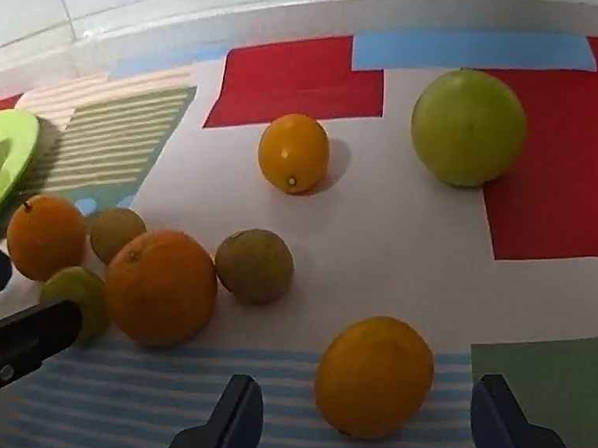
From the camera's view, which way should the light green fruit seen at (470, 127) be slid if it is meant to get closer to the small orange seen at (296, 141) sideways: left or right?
left
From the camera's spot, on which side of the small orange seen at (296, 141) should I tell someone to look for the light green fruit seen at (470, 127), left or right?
right
